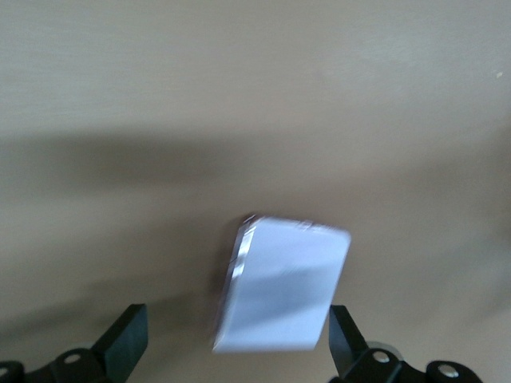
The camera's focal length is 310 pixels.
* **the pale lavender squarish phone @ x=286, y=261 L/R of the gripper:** Right.
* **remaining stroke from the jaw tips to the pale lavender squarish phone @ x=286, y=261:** 0.040 m.
